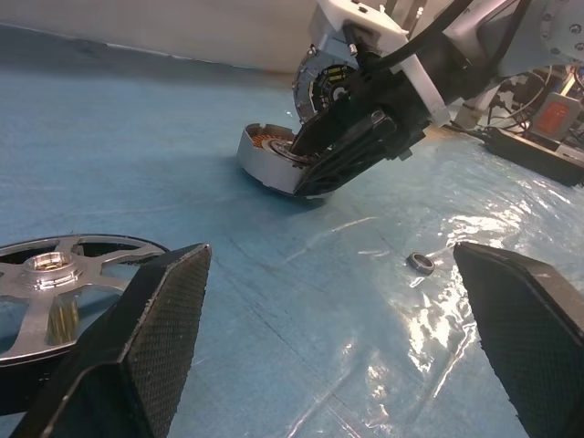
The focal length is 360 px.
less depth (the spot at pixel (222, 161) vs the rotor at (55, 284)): The rotor at (55, 284)
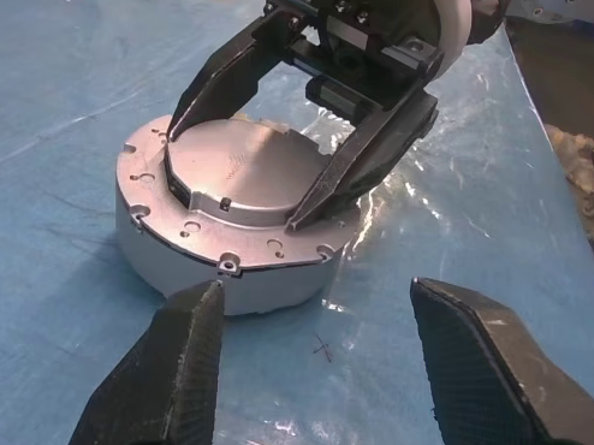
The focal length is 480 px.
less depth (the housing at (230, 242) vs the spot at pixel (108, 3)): The housing at (230, 242)
